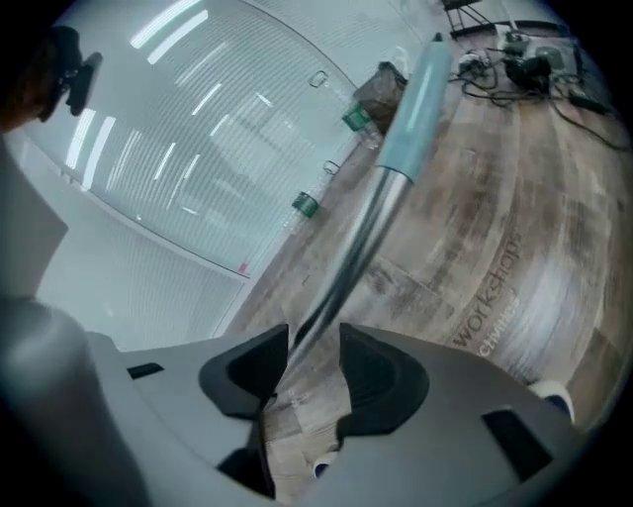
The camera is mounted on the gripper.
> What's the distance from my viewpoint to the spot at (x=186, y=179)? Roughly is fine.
It's 43 cm away.
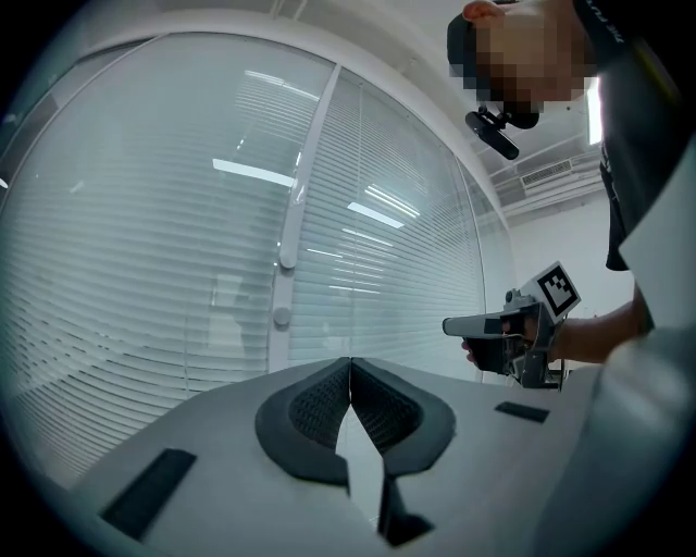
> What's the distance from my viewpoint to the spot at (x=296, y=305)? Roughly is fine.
It's 30 cm away.
